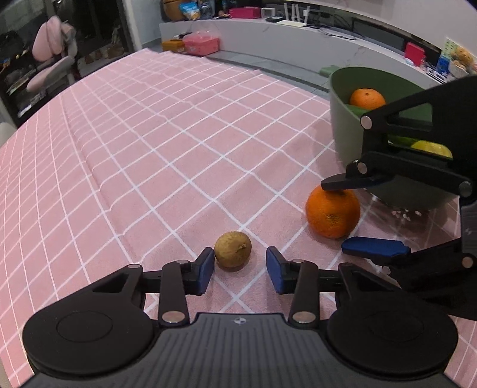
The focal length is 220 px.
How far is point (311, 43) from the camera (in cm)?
123.6
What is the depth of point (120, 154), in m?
0.270
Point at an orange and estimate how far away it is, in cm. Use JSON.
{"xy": [333, 211], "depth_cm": 16.2}
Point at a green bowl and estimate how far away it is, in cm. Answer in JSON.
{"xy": [343, 119], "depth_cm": 16.7}
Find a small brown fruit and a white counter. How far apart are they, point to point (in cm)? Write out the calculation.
Small brown fruit: pixel (233, 249), depth ≈ 16.0 cm
White counter: pixel (268, 33), depth ≈ 137.9 cm
Offset across the image ≈ 134.9 cm
Depth offset = 137.9 − 16.0 = 121.9 cm
Total distance = √(offset across the image² + depth offset²) = √(134.9² + 121.9²) = 181.8 cm
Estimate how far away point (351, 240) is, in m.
0.166
